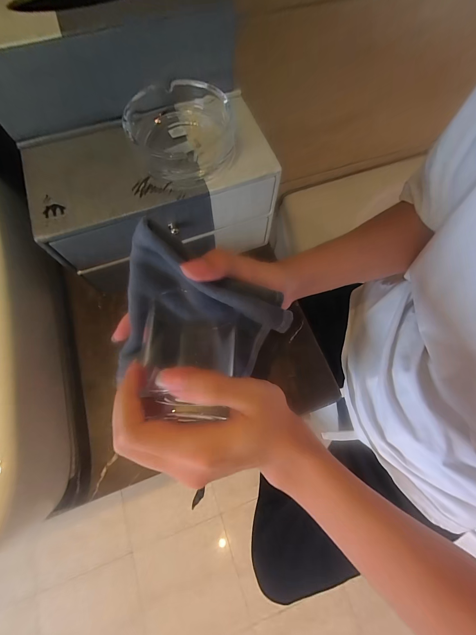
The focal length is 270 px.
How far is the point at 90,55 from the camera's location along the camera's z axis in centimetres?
25.0

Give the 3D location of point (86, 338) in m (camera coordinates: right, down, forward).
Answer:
(-0.200, 0.028, 0.355)

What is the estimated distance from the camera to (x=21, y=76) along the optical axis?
237 millimetres

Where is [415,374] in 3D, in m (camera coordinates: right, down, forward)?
(0.210, 0.068, 0.317)

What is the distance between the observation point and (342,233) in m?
0.666

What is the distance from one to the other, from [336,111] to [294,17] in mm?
194

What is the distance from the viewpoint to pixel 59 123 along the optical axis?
27.8 centimetres

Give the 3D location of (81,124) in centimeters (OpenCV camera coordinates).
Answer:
(-16.8, -20.6, 28.7)

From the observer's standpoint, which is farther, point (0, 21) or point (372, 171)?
point (372, 171)

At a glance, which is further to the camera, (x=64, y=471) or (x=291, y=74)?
(x=291, y=74)

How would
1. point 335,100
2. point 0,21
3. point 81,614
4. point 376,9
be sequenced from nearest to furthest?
point 0,21
point 376,9
point 335,100
point 81,614

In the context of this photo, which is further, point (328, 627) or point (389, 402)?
point (328, 627)

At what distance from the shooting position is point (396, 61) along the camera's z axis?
0.463 metres

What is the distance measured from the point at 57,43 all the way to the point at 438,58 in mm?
604

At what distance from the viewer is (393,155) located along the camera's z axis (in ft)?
2.072

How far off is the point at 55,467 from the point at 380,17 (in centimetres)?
73.4

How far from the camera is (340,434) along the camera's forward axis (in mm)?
404

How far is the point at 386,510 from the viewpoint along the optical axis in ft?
0.667

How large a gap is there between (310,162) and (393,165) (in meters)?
0.221

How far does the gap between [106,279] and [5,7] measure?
0.253 m

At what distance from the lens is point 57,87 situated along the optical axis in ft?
0.851

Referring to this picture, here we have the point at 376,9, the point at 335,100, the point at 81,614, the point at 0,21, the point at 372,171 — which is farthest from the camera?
the point at 81,614

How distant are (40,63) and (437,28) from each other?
1.919 feet
